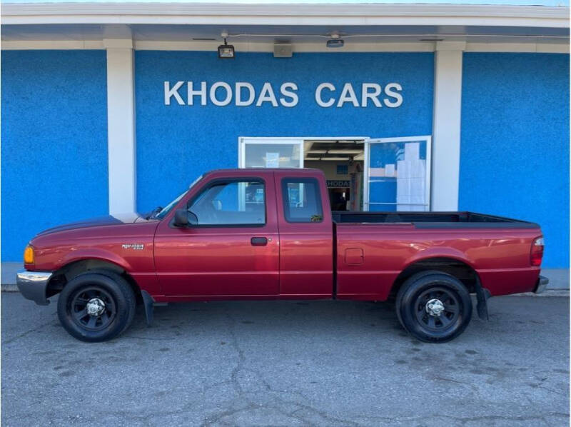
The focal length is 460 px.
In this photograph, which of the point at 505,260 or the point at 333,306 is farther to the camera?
the point at 333,306

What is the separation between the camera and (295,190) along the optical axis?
16.5 ft

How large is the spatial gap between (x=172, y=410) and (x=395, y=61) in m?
7.54

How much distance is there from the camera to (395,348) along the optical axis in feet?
15.8

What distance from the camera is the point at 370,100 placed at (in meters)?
8.88

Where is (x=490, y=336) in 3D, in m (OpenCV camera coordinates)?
(2.31, 1.39, 5.21)

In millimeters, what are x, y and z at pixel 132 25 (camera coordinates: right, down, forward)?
(-2521, -3097, 7621)

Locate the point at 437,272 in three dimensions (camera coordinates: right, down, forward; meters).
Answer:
(1.65, 0.64, 5.01)

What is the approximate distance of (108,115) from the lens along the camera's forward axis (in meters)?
8.73

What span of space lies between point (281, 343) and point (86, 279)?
214 cm

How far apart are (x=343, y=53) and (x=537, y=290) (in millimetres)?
5704

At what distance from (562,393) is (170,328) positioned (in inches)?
155

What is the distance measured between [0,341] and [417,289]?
446cm

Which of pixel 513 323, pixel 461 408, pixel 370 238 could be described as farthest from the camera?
pixel 513 323

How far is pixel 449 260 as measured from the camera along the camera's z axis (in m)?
5.03

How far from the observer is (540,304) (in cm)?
672

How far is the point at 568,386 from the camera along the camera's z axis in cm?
393

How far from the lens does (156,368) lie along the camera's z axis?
4258 millimetres

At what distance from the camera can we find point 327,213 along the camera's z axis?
4.95 m

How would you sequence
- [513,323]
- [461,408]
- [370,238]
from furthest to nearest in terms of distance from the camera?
[513,323]
[370,238]
[461,408]

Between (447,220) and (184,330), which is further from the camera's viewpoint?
(447,220)

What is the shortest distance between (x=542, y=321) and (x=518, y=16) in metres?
4.77
